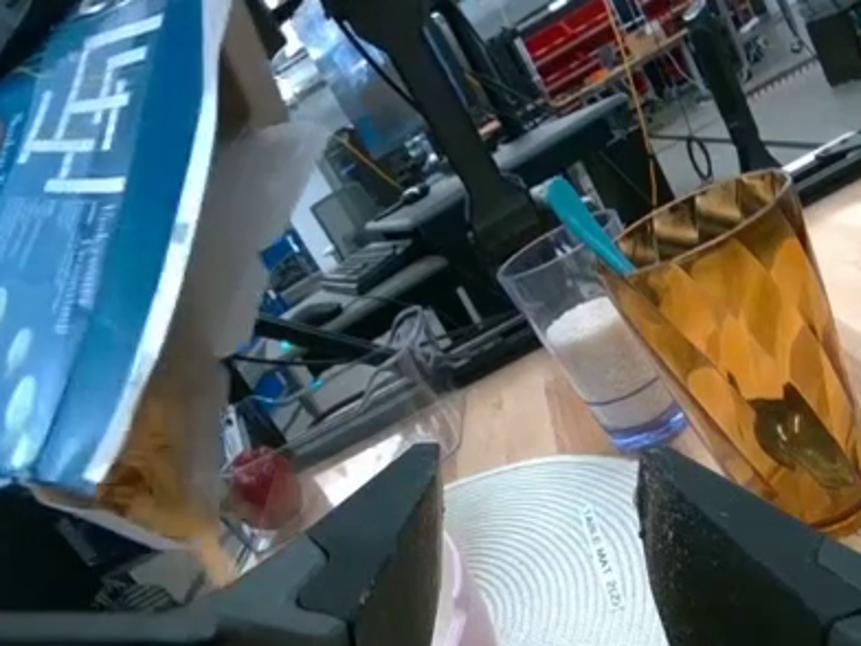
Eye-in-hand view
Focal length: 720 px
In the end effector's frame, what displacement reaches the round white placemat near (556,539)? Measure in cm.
Right by 3.6 cm, down by 20.3 cm, forward by 27.6 cm.

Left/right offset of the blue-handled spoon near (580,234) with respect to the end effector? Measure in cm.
Right by 3.4 cm.

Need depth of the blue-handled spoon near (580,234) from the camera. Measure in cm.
~32.2 cm.

